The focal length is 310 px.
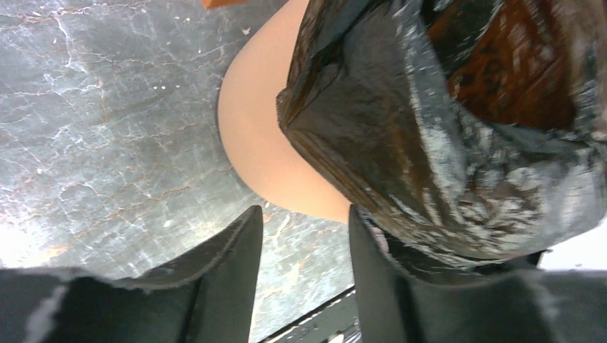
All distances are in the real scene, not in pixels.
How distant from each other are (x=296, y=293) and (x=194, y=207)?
6.62 inches

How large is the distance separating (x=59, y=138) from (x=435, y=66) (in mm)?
282

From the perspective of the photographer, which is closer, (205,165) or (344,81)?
(344,81)

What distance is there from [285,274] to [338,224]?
10.1 cm

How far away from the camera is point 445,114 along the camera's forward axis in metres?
0.12

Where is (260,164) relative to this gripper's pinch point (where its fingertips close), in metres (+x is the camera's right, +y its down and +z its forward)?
(-0.049, -0.027, 0.177)

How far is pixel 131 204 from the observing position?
277mm

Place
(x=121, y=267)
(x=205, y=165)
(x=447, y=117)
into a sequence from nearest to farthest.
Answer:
(x=447, y=117), (x=121, y=267), (x=205, y=165)

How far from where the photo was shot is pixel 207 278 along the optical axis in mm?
68

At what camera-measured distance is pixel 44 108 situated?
243 mm

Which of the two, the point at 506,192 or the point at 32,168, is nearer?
the point at 506,192

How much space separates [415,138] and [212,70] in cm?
26.3

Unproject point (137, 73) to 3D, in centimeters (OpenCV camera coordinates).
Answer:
(-15.8, -9.1, 28.2)

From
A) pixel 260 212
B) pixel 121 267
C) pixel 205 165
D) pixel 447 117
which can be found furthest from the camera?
pixel 205 165

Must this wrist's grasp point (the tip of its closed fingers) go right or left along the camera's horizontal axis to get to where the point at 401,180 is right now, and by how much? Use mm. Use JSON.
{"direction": "right", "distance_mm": 44}

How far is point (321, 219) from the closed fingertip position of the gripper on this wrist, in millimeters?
264

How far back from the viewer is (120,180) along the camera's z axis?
27.3 cm

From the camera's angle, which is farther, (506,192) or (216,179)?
(216,179)

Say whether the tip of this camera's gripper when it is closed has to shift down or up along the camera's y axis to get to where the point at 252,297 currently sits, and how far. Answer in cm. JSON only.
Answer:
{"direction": "down", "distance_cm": 3.0}

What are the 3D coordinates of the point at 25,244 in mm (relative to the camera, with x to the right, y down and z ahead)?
(-216, 55, 234)

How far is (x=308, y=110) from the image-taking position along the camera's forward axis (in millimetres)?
159

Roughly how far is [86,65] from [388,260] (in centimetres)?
29.8

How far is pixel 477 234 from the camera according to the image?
136 millimetres

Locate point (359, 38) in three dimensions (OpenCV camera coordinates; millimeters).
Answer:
(21, -55, 126)

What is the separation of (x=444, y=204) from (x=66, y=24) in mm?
315

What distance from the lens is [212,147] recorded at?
0.32 meters

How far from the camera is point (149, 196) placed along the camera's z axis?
0.29 m
